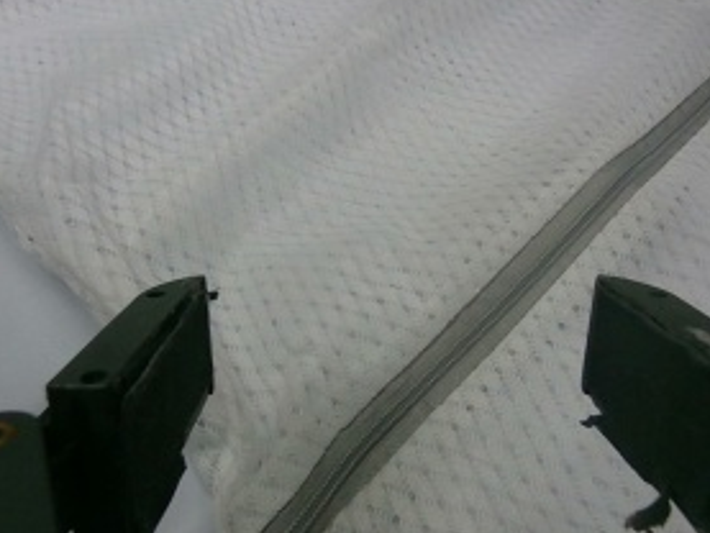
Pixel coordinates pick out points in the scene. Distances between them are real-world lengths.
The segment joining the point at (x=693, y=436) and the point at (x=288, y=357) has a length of 0.10 meters.
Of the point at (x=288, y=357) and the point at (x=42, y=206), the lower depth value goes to the point at (x=288, y=357).
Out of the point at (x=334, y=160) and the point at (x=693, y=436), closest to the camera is the point at (x=693, y=436).
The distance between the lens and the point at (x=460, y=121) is 0.20 meters.
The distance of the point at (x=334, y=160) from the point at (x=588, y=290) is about 0.09 meters.
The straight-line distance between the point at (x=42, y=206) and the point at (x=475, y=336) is 0.14 meters.
